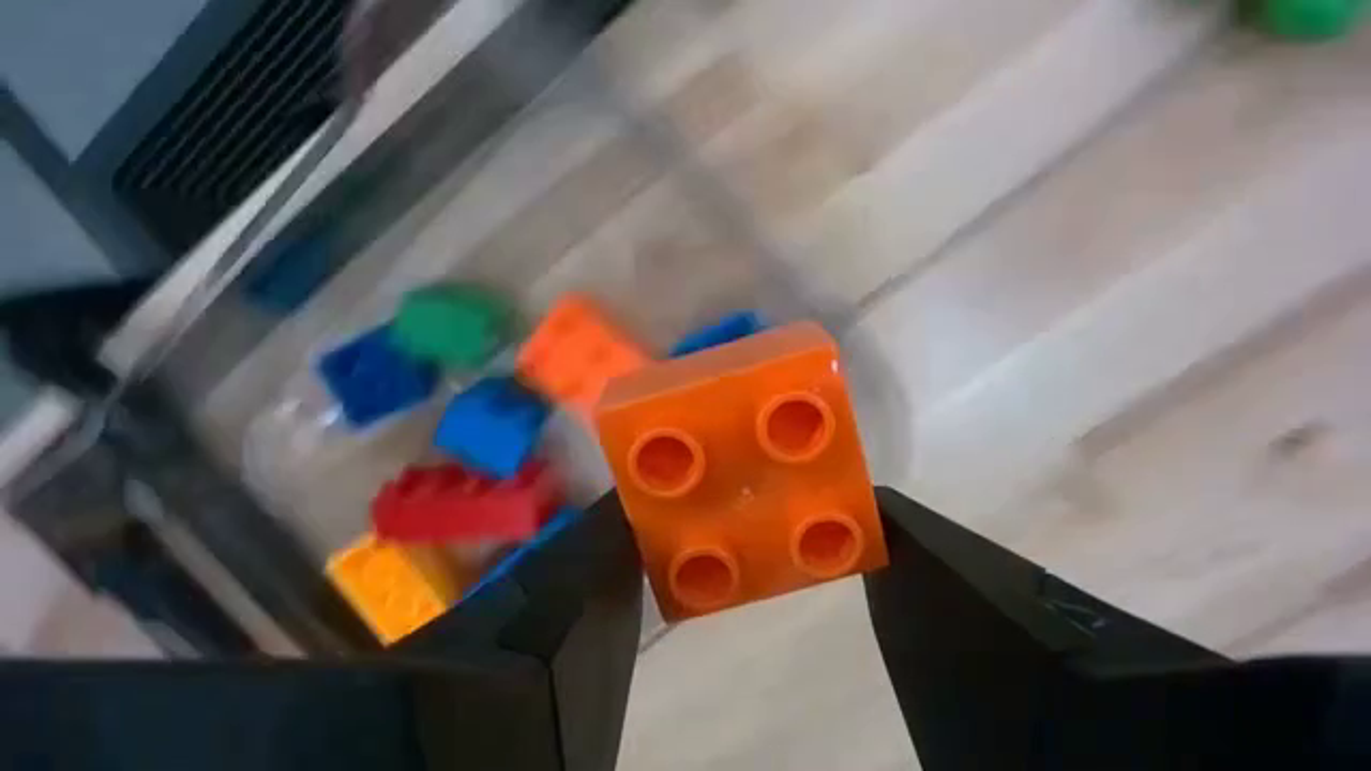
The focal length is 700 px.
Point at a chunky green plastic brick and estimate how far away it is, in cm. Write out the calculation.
Pixel: (455, 320)
Opposite edges: (400, 306), (504, 341)
Size in the image = sqrt((504 - 400)**2 + (341 - 306)**2) = 110 px
Actual size ~ 3.7 cm
Distance = focal length * actual size / size in the image = 700 * 3.7 / 110 = 23.5 cm
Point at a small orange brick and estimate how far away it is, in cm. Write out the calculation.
Pixel: (731, 442)
Opposite edges: (623, 502), (859, 439)
Size in the image = sqrt((859 - 623)**2 + (502 - 439)**2) = 244 px
Actual size ~ 3.1 cm
Distance = focal length * actual size / size in the image = 700 * 3.1 / 244 = 8.9 cm
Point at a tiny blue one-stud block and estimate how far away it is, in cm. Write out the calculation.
Pixel: (493, 420)
Opposite edges: (467, 465), (518, 384)
Size in the image = sqrt((518 - 467)**2 + (465 - 384)**2) = 96 px
Actual size ~ 3.6 cm
Distance = focal length * actual size / size in the image = 700 * 3.6 / 96 = 26.2 cm
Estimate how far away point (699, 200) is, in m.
0.26
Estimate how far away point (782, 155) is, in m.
0.25
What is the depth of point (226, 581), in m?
0.31
